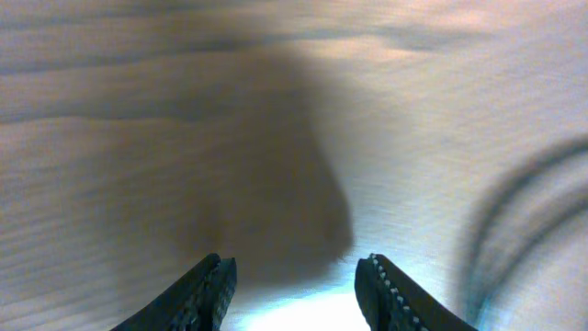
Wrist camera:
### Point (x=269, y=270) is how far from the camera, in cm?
10.6 cm

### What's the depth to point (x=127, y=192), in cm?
9.9 cm

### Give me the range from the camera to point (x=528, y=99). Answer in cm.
11.7 cm

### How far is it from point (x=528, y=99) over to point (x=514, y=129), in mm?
13 mm

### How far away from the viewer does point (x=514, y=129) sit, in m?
0.117 m

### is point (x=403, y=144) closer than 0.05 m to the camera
no

